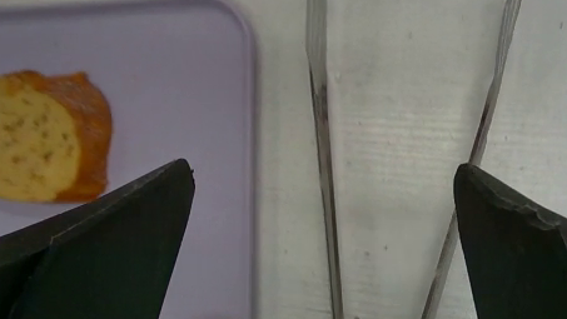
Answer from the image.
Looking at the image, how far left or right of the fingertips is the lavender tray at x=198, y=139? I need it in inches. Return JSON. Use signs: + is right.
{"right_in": -3.1}

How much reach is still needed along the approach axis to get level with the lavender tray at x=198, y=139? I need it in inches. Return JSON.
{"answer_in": 3.5}

